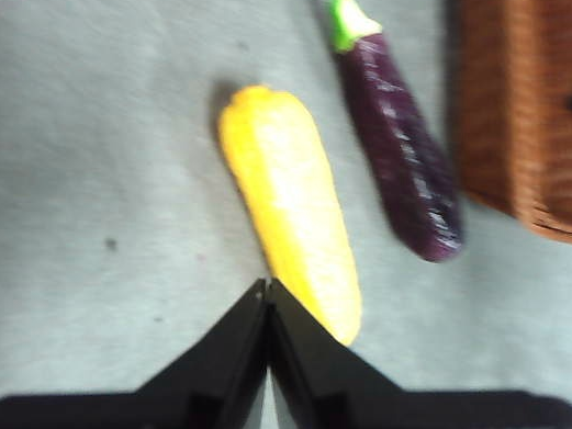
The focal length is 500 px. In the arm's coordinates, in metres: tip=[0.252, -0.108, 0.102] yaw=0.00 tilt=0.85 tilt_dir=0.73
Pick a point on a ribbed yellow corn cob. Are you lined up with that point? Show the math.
Ribbed yellow corn cob: at (289, 209)
Where the gripper would land if lowered straight down: (119, 292)
Error right in the picture ≈ 0.065 m
Error up in the picture ≈ 0.036 m
Picture right, in the arm's axes = (cos(yaw), sin(yaw)) = (cos(0.00), sin(0.00)) = (1.000, 0.000)
Picture up, in the arm's axes = (-sin(yaw), cos(yaw)) = (0.000, 1.000)
Move = error right · picture right + error up · picture up = 0.065 · (1.000, 0.000) + 0.036 · (0.000, 1.000) = (0.065, 0.036) m
Goal = tip + move = (0.252, -0.108) + (0.065, 0.036) = (0.317, -0.072) m
Length of the move = √(0.065² + 0.036²) = 0.074 m
Lined up (within 0.02 m)? 0.074 ≥ 0.02, so no
